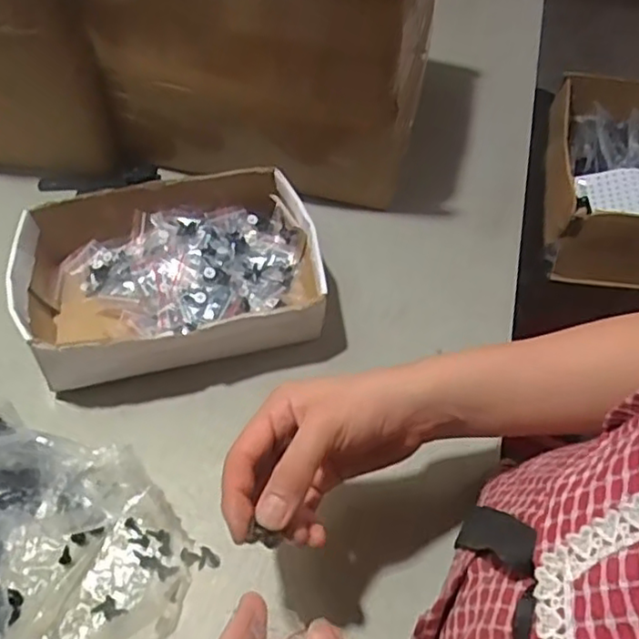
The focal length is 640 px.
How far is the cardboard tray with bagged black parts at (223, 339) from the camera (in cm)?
57.9
